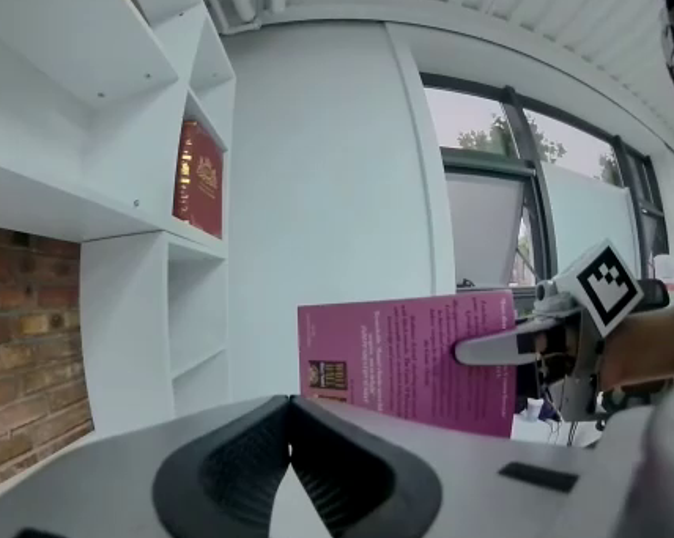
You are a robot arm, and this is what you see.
From where the camera stands, is the pink cover at x=403, y=364 or the spot at x=240, y=73 closer?
The pink cover at x=403, y=364.

I'm trying to figure out how much farther back the spot at x=440, y=140 is than the spot at x=413, y=93. Any idea?
45.0 cm.

If you stretched a string from the pink cover at x=403, y=364 straight to the spot at x=440, y=140, how long would it be?
172.8 cm.

